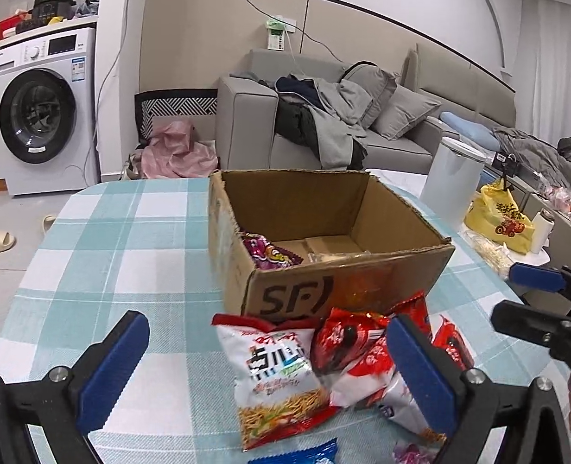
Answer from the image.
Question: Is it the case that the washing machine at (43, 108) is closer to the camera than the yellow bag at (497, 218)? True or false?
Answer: False.

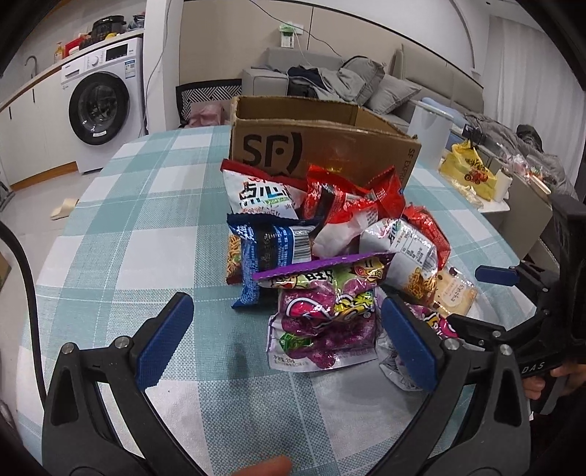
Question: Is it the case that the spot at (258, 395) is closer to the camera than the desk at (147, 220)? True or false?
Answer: True.

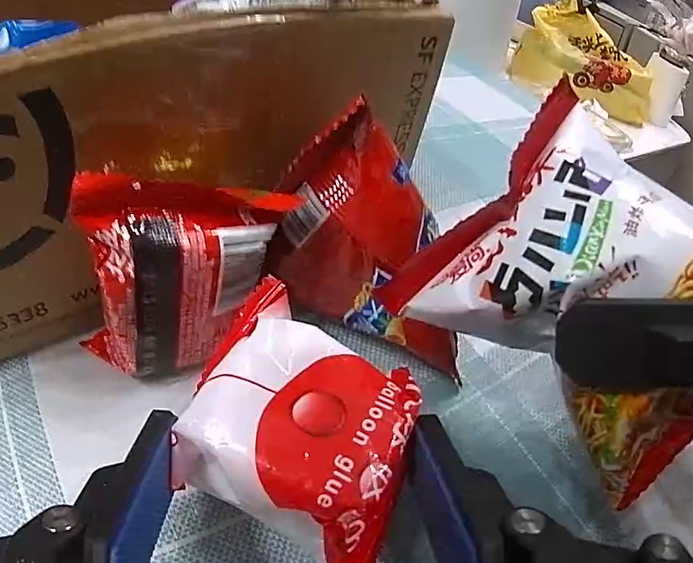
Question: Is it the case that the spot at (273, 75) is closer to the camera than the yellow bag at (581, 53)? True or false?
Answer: True.

